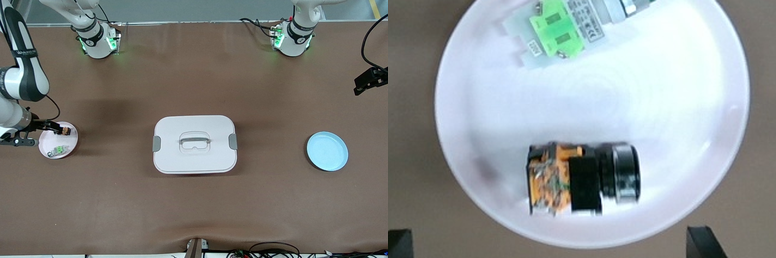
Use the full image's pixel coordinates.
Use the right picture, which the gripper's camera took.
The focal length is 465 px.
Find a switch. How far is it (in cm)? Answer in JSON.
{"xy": [582, 179], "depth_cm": 26.9}
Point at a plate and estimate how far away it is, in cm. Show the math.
Pixel: (679, 102)
Edge pixels: (442, 148), (741, 48)
Size in pixels = √((741 - 442)² + (148 - 48)²) = 315 px
True size ≈ 18.4 cm
Depth = focal length × true size / size in pixels = 465 × 18.4 / 315 = 27.2 cm
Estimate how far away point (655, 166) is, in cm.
30.3
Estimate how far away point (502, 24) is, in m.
0.269
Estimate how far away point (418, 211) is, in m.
0.300
